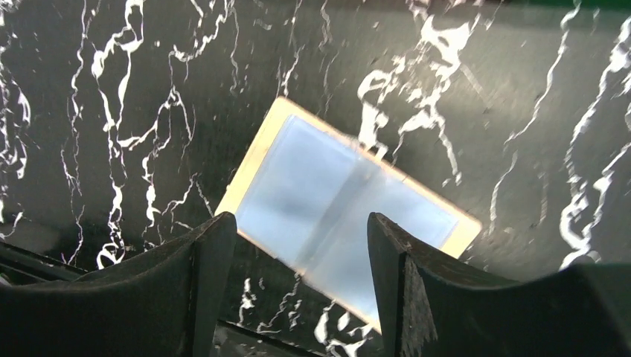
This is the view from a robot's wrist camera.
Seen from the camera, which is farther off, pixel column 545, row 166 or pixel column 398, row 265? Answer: Pixel column 545, row 166
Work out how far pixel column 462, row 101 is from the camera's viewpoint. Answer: 19.9cm
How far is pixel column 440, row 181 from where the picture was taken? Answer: 21.0cm
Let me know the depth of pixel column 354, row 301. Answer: 23.4cm
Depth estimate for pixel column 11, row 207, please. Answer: 30.3cm
